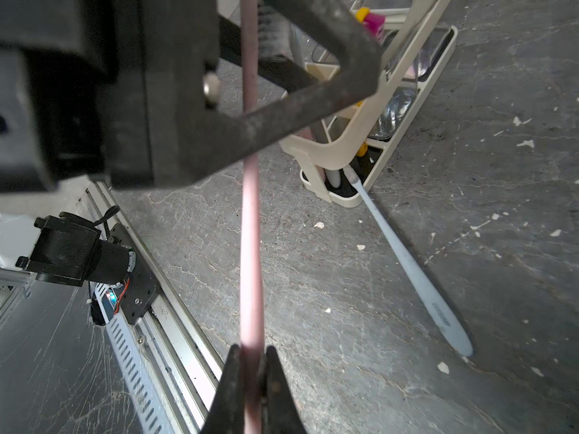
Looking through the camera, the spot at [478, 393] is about 205 mm away.
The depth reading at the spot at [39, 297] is 473 mm.
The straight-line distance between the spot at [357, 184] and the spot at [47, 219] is 381 mm.
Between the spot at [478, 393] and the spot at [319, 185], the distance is 203 mm.
